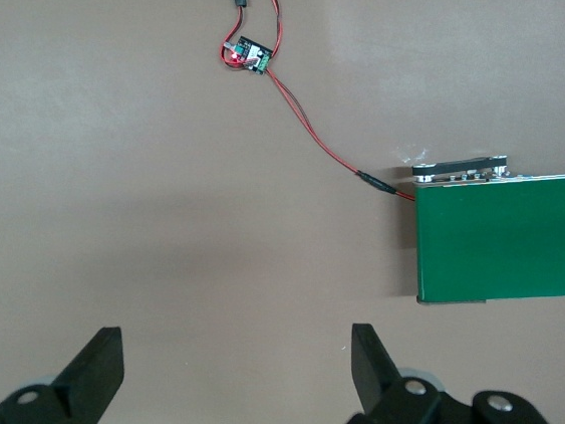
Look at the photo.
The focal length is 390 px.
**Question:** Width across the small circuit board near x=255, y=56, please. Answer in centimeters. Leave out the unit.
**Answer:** 3.4

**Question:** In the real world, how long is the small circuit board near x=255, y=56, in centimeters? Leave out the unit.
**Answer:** 5.0

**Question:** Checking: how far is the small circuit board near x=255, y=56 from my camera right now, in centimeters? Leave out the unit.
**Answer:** 52.0

